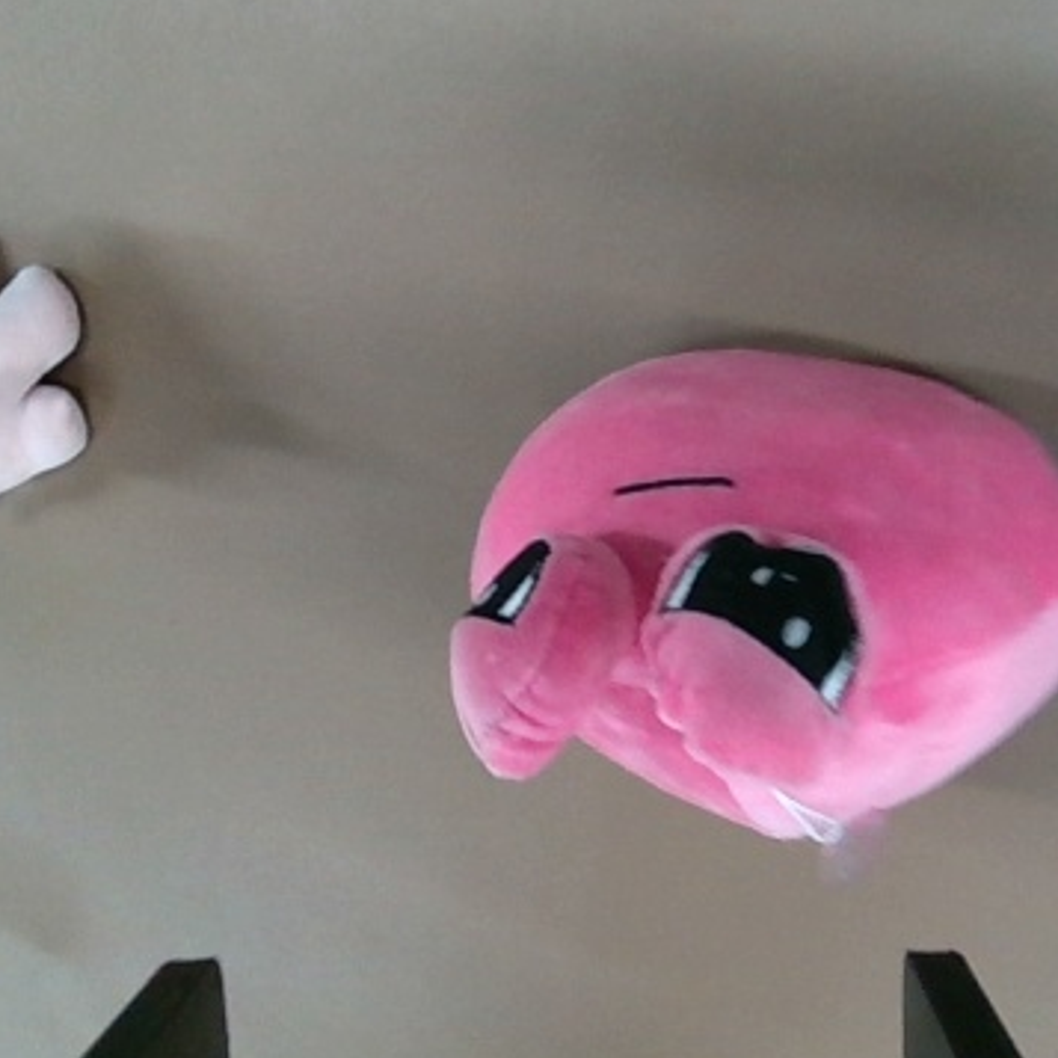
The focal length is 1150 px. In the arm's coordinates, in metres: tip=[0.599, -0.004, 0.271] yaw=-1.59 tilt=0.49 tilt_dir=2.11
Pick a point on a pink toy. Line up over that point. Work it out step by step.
Pink toy: pixel (801, 582)
Spot straight below the gripper: (761, 698)
Gap right in the image ≈ 0.001 m
Gap up in the image ≈ 0.017 m
Image right, in the arm's axes = (cos(yaw), sin(yaw)) = (cos(-1.59), sin(-1.59)) = (-0.019, -1.000)
Image up, in the arm's axes = (-sin(yaw), cos(yaw)) = (1.000, -0.019)
Move = gap right × image right + gap up × image up = 0.001 × (-0.019, -1.000) + 0.017 × (1.000, -0.019) = (0.017, -0.001) m
Target = tip + move = (0.599, -0.004) + (0.017, -0.001) = (0.616, -0.005) m
Distance to move = √(0.017² + (-0.001)²) = 0.017 m
Lined up to begin with (within 0.02 m)? 0.017 < 0.02, so yes
